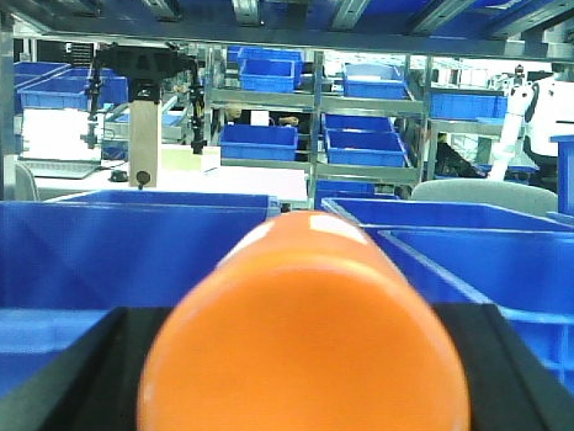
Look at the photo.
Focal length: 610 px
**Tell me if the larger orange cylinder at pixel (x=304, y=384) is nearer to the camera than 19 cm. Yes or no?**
yes

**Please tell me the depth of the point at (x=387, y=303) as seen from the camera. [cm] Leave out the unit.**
8.2

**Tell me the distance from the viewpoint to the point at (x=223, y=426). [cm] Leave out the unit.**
8.4

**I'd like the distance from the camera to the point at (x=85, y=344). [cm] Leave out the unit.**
10.7

